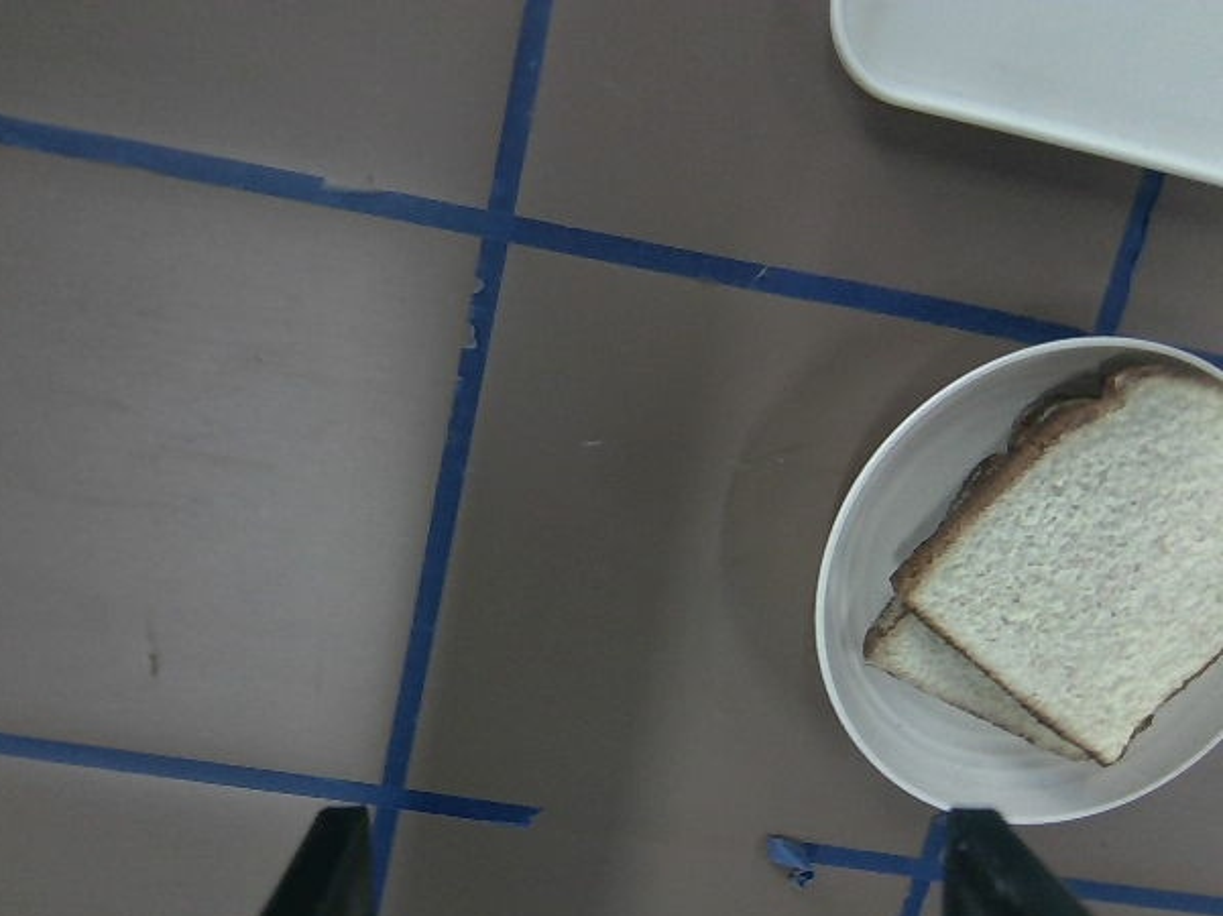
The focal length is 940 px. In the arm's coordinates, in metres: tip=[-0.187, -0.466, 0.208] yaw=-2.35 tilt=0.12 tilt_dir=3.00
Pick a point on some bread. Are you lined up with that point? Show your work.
Bread: at (1071, 575)
Where the gripper would land: (571, 523)
Offset right in the image: about 0.184 m
Offset up in the image: about -0.018 m
Image right, in the arm's axes = (cos(yaw), sin(yaw)) = (cos(-2.35), sin(-2.35)) = (-0.703, -0.711)
Image up, in the arm's axes = (-sin(yaw), cos(yaw)) = (0.711, -0.703)
Move = offset right * image right + offset up * image up = 0.184 * (-0.703, -0.711) + (-0.018) * (0.711, -0.703) = (-0.142, -0.118) m
New position = tip + move = (-0.187, -0.466) + (-0.142, -0.118) = (-0.329, -0.584) m
Distance to move = sqrt((-0.142)^2 + (-0.118)^2) = 0.185 m
Lined up (within 0.02 m)? 0.185 >= 0.02, so no
